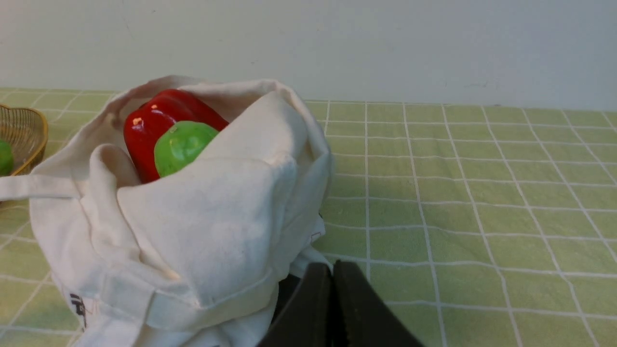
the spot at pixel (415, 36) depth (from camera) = 492 mm.
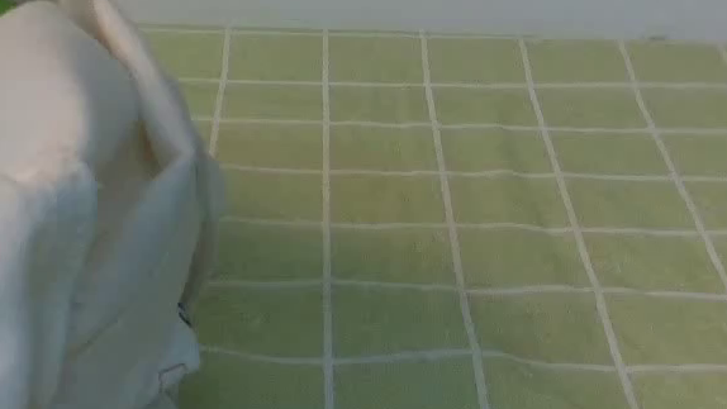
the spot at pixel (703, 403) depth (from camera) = 359 mm.
